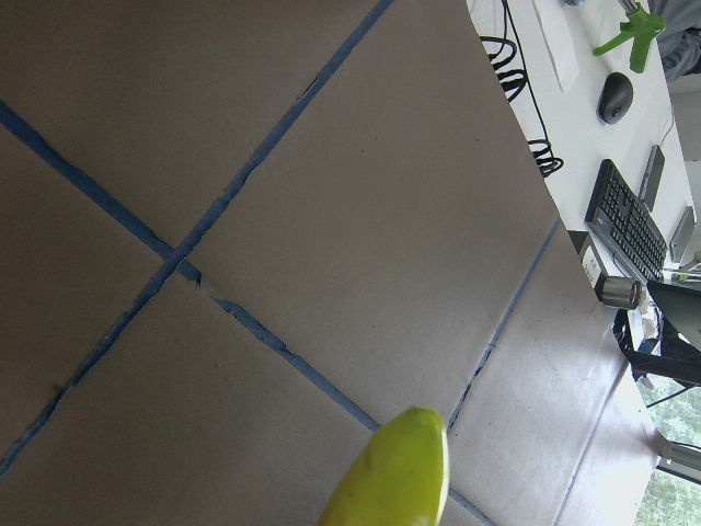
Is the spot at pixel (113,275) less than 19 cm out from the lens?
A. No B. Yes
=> A
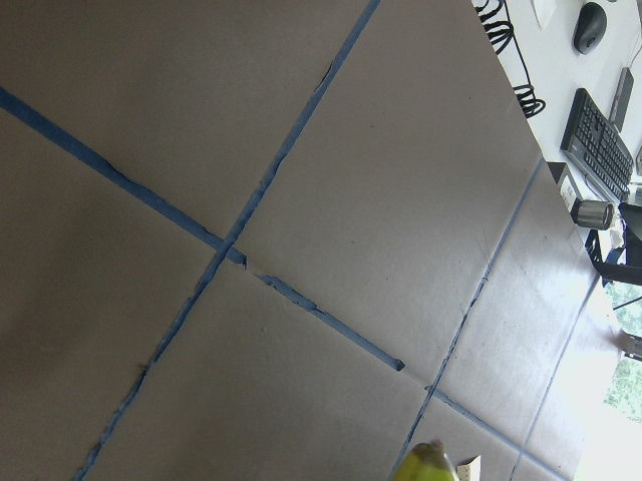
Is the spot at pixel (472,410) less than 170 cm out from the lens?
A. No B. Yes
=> B
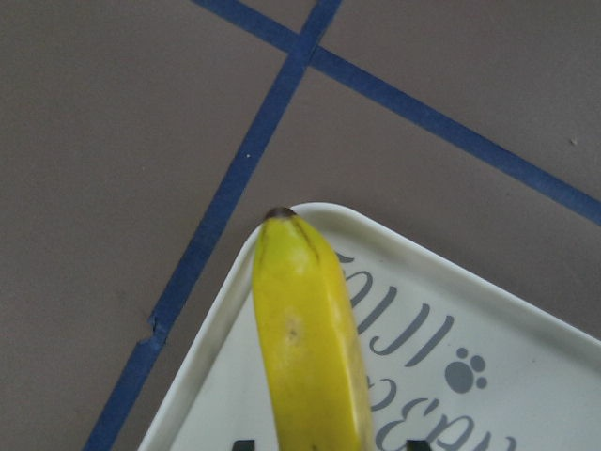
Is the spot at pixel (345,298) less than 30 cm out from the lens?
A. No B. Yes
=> B
